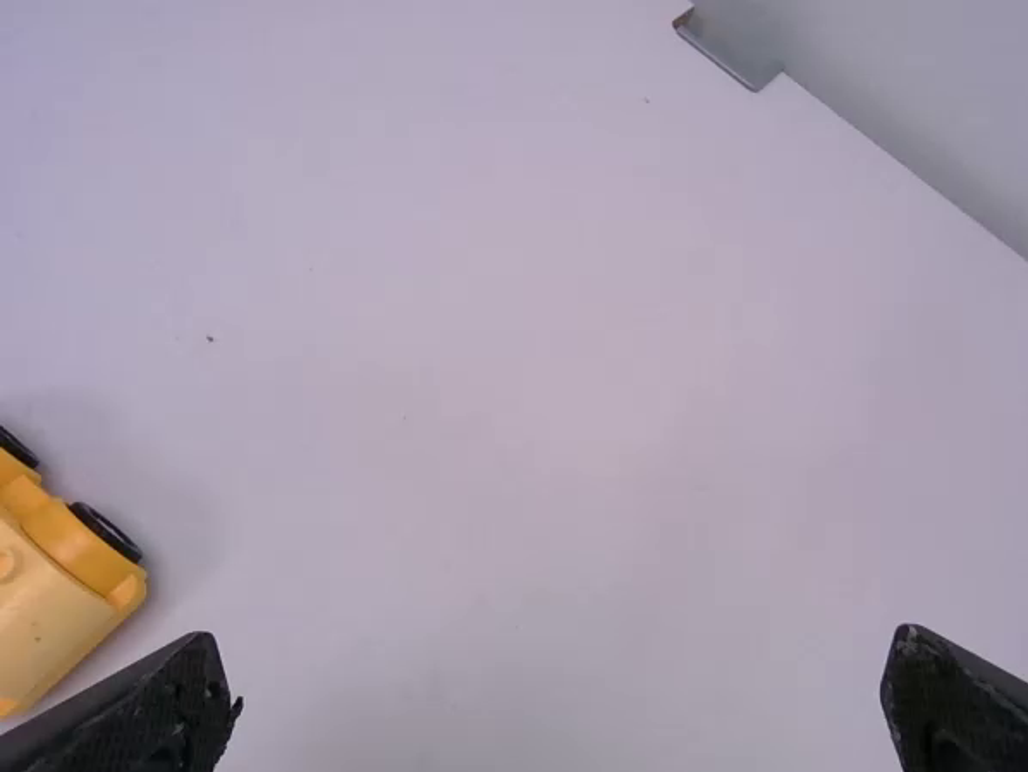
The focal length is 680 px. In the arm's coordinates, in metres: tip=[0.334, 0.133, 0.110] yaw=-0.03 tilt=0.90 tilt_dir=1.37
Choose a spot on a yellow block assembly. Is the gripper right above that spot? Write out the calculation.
Yellow block assembly: pixel (71, 571)
Spot straight below the gripper: (466, 702)
Error right in the picture ≈ -0.117 m
Error up in the picture ≈ 0.034 m
Picture right, in the arm's axes = (cos(yaw), sin(yaw)) = (cos(-0.03), sin(-0.03)) = (1.000, -0.030)
Picture up, in the arm's axes = (-sin(yaw), cos(yaw)) = (0.030, 1.000)
Move = error right × picture right + error up × picture up = -0.117 × (1.000, -0.030) + 0.034 × (0.030, 1.000) = (-0.116, 0.038) m
Target = tip + move = (0.334, 0.133) + (-0.116, 0.038) = (0.218, 0.171) m
Length of the move = √((-0.116)² + 0.038²) = 0.122 m
Lined up (within 0.02 m)? 0.122 ≥ 0.02, so no
